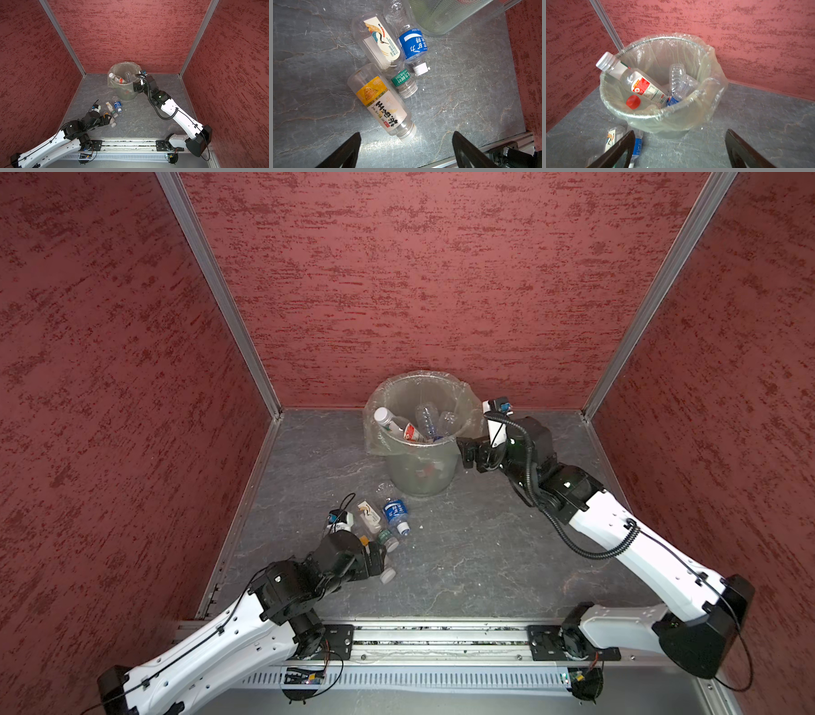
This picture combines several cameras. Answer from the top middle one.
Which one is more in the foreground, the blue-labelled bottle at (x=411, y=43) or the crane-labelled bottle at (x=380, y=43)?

the crane-labelled bottle

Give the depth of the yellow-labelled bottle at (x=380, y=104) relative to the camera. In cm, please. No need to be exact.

15 centimeters

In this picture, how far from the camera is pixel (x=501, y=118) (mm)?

406 millimeters

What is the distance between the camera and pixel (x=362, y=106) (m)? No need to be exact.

0.19 meters

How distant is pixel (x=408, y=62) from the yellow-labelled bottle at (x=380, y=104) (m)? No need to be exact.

0.11 meters

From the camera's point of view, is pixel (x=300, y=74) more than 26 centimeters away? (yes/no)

no

